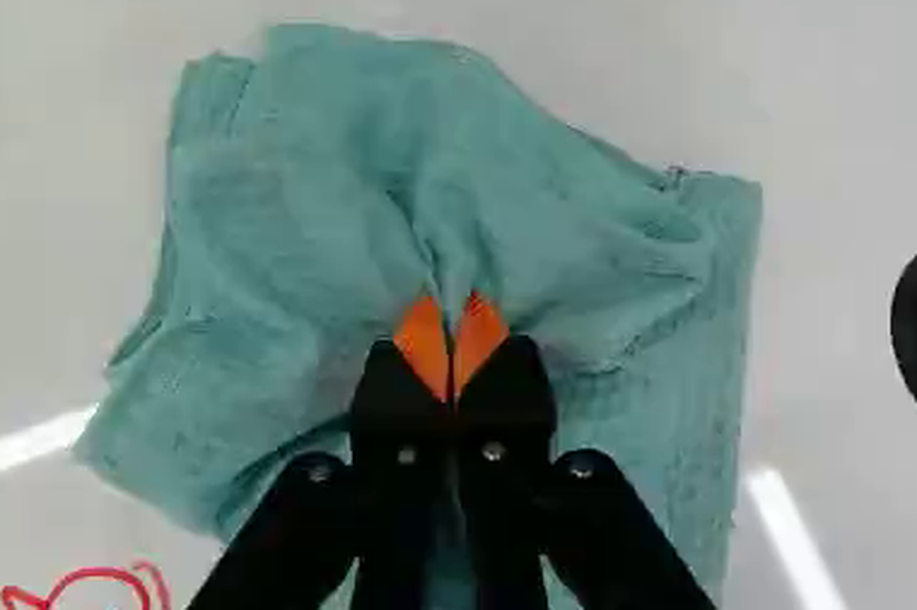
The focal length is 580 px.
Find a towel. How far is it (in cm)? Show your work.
Position in the image: (360, 174)
Opposite edges: (157, 267), (744, 336)
Span in the image = sqrt((744 - 157)**2 + (336 - 267)**2) = 591 px
True span ~ 19.8 cm
Depth = focal length * true span / span in the image = 580 * 19.8 / 591 = 19.4 cm
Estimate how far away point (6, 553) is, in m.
0.19
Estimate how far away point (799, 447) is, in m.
0.20
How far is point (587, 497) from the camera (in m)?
0.12
